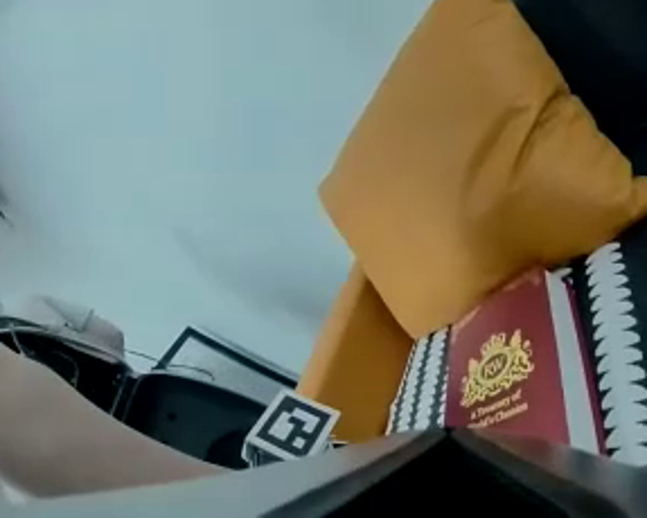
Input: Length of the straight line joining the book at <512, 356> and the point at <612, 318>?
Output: 10.0 cm
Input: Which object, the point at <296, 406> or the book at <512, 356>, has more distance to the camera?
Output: the point at <296, 406>
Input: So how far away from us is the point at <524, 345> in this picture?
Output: 27.0 cm
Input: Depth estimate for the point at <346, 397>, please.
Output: 58.8 cm
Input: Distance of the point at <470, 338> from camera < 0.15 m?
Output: no
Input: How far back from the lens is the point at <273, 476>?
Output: 8.2 cm
